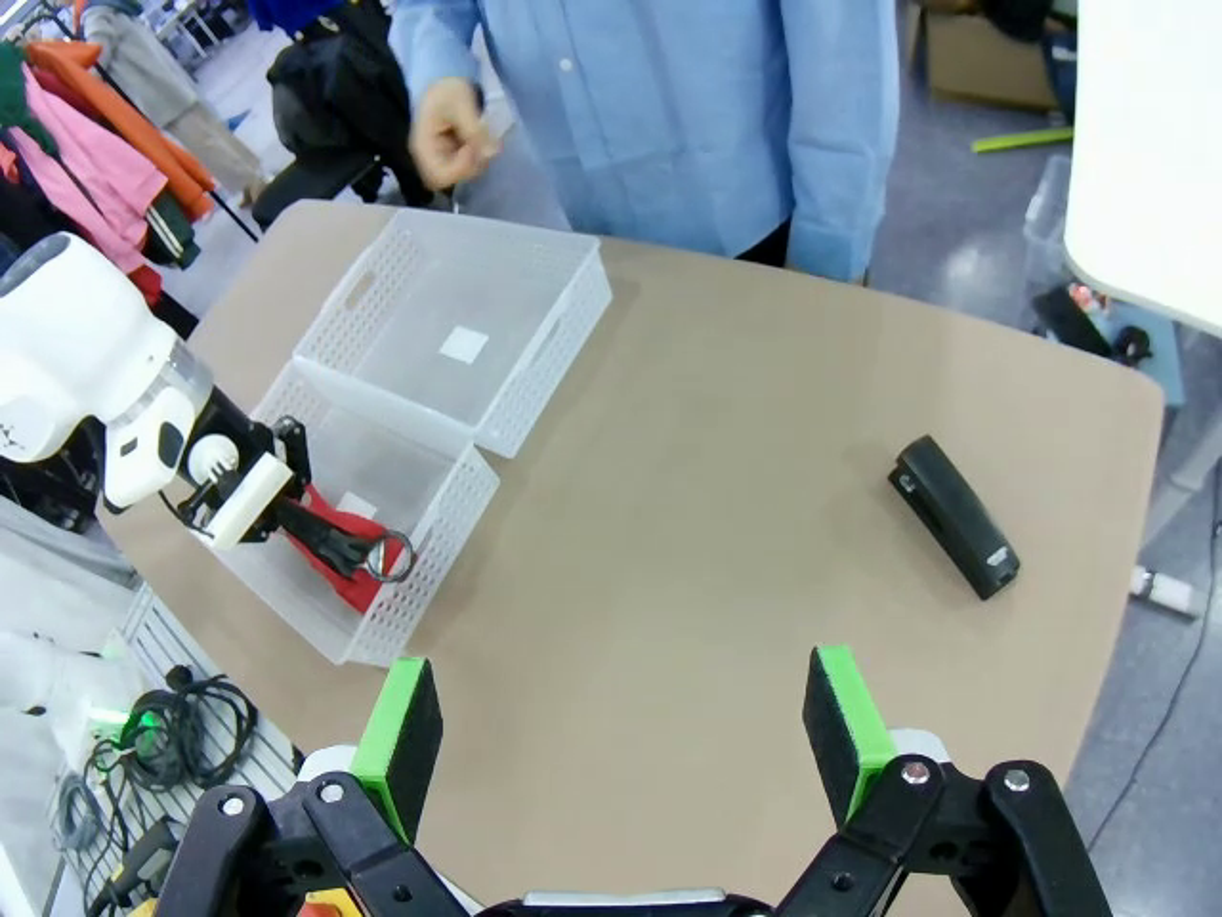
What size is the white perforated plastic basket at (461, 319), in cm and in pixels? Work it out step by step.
Actual span ≈ 23.3 cm
Edge pixels: (391, 424), (514, 224)
Apparent span = √((514 − 391)² + (424 − 224)²) = 235 px
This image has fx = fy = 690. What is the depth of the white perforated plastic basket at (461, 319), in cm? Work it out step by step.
Distance from the camera = focal length × actual span ÷ apparent span = 690 × 23.3 ÷ 235 = 68.4 cm
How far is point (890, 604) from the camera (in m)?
0.455
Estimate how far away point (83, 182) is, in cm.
129.9
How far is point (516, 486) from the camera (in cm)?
60.5
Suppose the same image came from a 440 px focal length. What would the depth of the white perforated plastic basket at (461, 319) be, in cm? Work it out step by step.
Distance from the camera = focal length × actual span ÷ apparent span = 440 × 23.3 ÷ 235 = 43.6 cm
